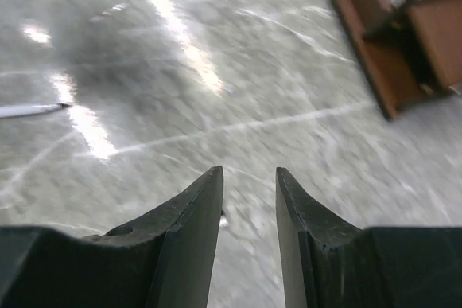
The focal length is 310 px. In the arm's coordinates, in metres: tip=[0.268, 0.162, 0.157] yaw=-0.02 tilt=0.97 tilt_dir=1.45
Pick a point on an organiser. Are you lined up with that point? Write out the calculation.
Organiser: pixel (456, 39)
Spot straight below the gripper: (232, 168)
Gap right in the picture: about 0.167 m
Gap up in the picture: about 0.100 m
Picture right, in the arm's axes = (cos(yaw), sin(yaw)) = (cos(-0.02), sin(-0.02)) = (1.000, -0.020)
Picture up, in the arm's axes = (-sin(yaw), cos(yaw)) = (0.020, 1.000)
Move = gap right * picture right + gap up * picture up = 0.167 * (1.000, -0.020) + 0.100 * (0.020, 1.000) = (0.169, 0.097) m
New position = tip + move = (0.268, 0.162) + (0.169, 0.097) = (0.437, 0.259) m
Distance to move = sqrt(0.169^2 + 0.097^2) = 0.195 m
Lined up (within 0.02 m)? 0.195 >= 0.02, so no
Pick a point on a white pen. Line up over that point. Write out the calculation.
White pen: pixel (27, 109)
Spot straight below the gripper: (232, 168)
Gap right in the picture: about -0.180 m
Gap up in the picture: about 0.051 m
Picture right, in the arm's axes = (cos(yaw), sin(yaw)) = (cos(-0.02), sin(-0.02)) = (1.000, -0.020)
Picture up, in the arm's axes = (-sin(yaw), cos(yaw)) = (0.020, 1.000)
Move = gap right * picture right + gap up * picture up = -0.180 * (1.000, -0.020) + 0.051 * (0.020, 1.000) = (-0.179, 0.055) m
New position = tip + move = (0.268, 0.162) + (-0.179, 0.055) = (0.089, 0.217) m
Distance to move = sqrt((-0.179)^2 + 0.055^2) = 0.187 m
Lined up to begin with (within 0.02 m)? 0.187 >= 0.02, so no
